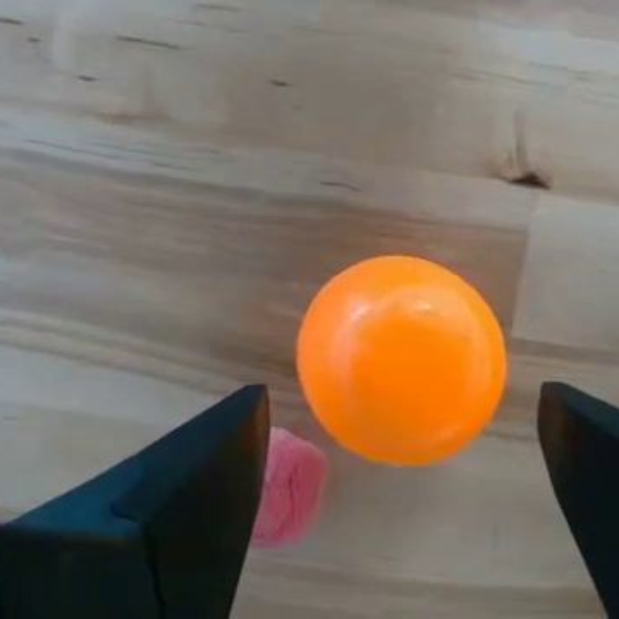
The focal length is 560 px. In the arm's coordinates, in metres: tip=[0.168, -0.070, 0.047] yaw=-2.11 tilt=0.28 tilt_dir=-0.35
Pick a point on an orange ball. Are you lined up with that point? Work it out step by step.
Orange ball: pixel (403, 367)
Going straight down, the gripper lands at: (408, 389)
Offset right in the picture ~ -0.001 m
Offset up in the picture ~ 0.005 m
Picture right, in the arm's axes = (cos(yaw), sin(yaw)) = (cos(-2.11), sin(-2.11)) = (-0.513, -0.858)
Picture up, in the arm's axes = (-sin(yaw), cos(yaw)) = (0.858, -0.513)
Move = offset right * picture right + offset up * picture up = -0.001 * (-0.513, -0.858) + 0.005 * (0.858, -0.513) = (0.005, -0.002) m
New position = tip + move = (0.168, -0.070) + (0.005, -0.002) = (0.173, -0.072) m
Distance to move = sqrt(0.005**2 + (-0.002)**2) = 0.005 m
Lined up (within 0.02 m)? 0.005 < 0.02, so yes
